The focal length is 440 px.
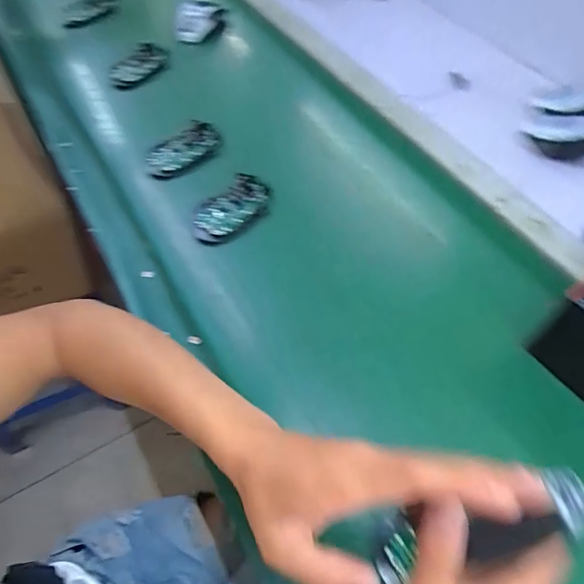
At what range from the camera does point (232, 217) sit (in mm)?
560

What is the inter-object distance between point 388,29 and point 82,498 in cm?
130.4

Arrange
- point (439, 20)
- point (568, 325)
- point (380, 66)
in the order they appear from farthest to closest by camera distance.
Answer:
point (380, 66) → point (439, 20) → point (568, 325)

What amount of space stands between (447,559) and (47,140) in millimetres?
704

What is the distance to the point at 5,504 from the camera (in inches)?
40.82

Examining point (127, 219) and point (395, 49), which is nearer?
point (127, 219)

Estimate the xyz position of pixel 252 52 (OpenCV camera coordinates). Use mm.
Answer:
(-68, -409, 784)

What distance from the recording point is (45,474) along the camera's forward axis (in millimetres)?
1080

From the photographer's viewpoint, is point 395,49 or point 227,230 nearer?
point 227,230

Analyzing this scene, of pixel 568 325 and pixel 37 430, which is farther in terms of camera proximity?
pixel 37 430

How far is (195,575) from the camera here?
0.462 m

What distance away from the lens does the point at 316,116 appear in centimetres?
70.1

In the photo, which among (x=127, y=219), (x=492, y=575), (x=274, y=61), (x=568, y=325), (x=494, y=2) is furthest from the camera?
(x=494, y=2)

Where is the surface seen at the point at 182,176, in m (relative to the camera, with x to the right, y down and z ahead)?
(-0.150, -0.156, 0.614)

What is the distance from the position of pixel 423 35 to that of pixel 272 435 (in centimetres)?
104.7

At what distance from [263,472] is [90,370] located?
178mm

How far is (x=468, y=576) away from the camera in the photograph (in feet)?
0.791

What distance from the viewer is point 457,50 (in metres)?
1.073

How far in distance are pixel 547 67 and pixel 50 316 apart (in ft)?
5.974

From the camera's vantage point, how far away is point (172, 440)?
1124mm

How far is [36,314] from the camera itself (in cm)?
37.6

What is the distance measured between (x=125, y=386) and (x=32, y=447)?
0.977 meters

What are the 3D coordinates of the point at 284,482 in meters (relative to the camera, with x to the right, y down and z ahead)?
(-0.004, 0.106, 0.242)
